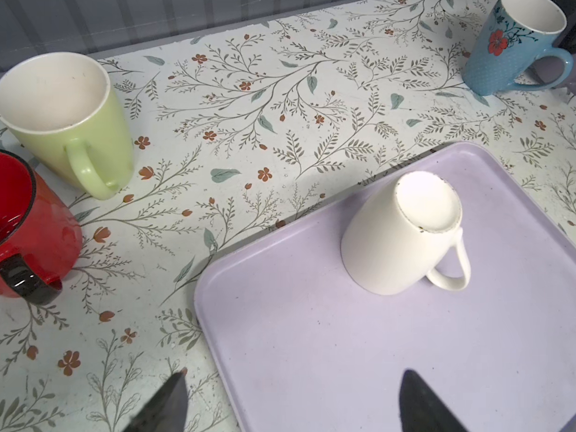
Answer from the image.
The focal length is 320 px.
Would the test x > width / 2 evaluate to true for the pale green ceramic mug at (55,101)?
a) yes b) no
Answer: b
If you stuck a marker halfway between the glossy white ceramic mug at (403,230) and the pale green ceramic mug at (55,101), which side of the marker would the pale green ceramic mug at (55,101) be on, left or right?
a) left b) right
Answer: a
